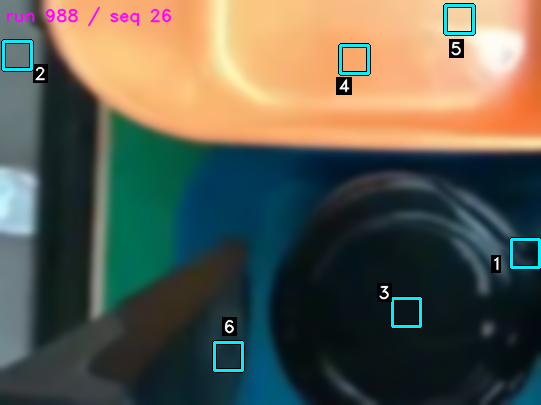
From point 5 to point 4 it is 38 millimeters.
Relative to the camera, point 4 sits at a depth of 194 millimeters.
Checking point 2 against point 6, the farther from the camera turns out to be point 2.
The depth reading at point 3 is 92 millimeters.
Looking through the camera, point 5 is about 190 millimeters away.
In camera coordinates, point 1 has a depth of 93 millimeters.
